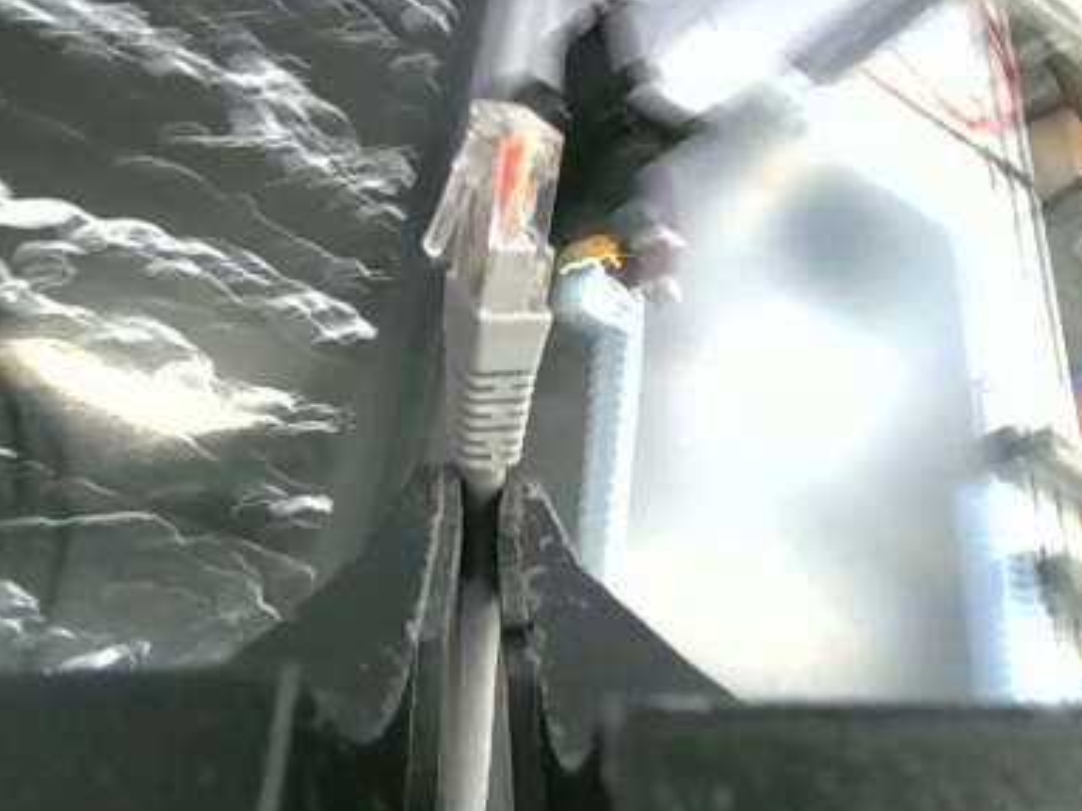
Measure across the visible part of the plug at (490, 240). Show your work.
Actual size ≈ 4.6 cm
Endpoints: (475, 489), (499, 103)
Size in the image = √((499 - 475)² + (489 - 103)²) = 387 px
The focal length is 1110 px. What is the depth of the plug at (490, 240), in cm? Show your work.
Depth = focal length × actual size / size in the image = 1110 × 4.6 / 387 = 13.2 cm
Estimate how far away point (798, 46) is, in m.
0.536
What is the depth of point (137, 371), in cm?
51.8
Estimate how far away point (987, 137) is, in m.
1.125
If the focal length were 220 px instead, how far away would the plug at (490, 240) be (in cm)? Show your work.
Depth = focal length × actual size / size in the image = 220 × 4.6 / 387 = 2.6 cm
